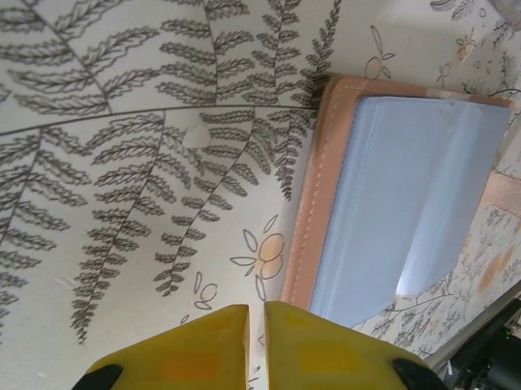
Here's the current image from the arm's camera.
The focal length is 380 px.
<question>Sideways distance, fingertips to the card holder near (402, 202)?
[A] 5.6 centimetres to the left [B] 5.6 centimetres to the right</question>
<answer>[B]</answer>
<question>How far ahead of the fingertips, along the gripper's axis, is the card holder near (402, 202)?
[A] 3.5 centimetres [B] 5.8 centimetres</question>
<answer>[B]</answer>
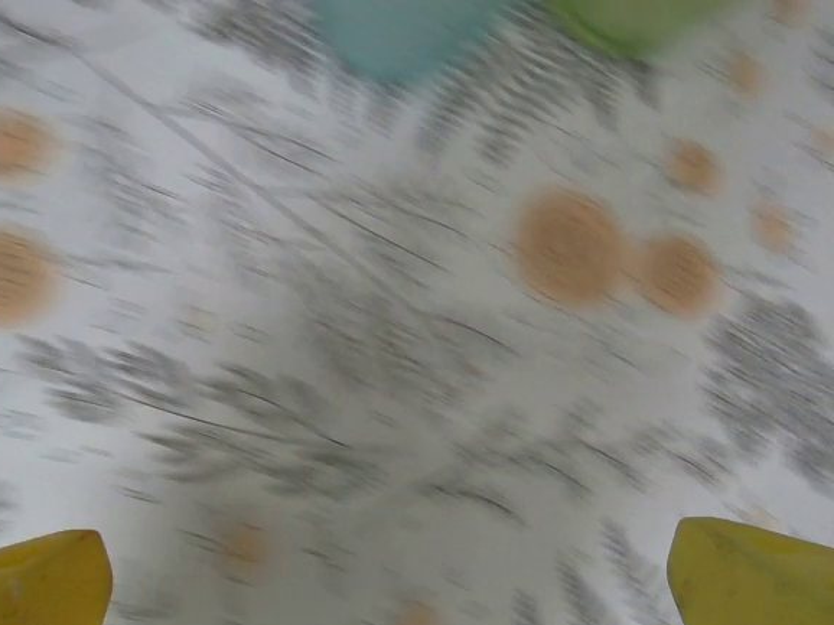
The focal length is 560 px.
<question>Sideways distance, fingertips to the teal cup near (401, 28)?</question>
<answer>0.4 centimetres to the right.</answer>
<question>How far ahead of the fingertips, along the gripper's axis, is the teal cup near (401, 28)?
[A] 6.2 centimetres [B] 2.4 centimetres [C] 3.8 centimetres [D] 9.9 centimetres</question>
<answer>[D]</answer>
